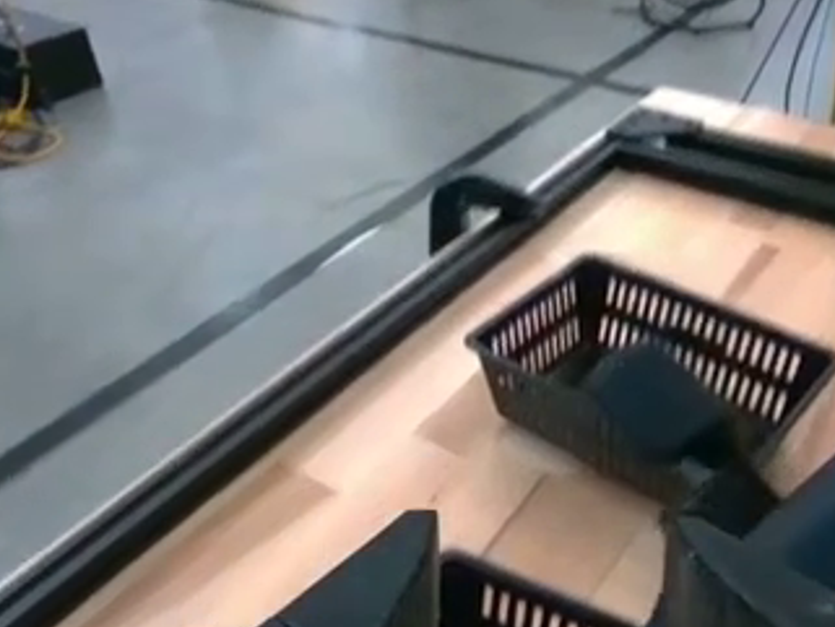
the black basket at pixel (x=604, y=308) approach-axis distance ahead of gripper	380 millimeters
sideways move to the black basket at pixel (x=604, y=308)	63 millimeters to the right
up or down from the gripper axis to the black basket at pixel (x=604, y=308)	down
